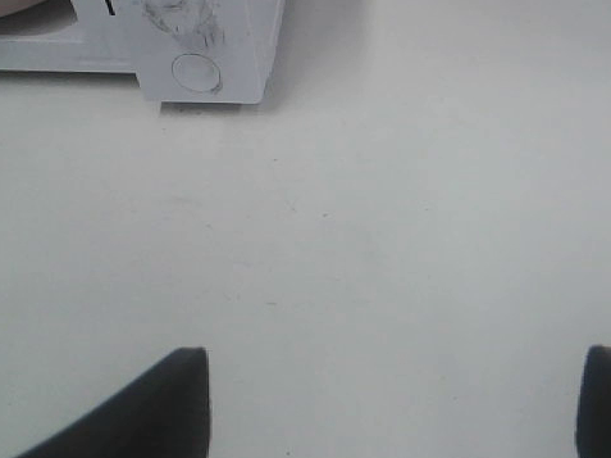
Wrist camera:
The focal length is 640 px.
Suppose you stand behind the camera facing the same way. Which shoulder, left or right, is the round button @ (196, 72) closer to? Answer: left
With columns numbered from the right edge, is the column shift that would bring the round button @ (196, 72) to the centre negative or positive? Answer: negative
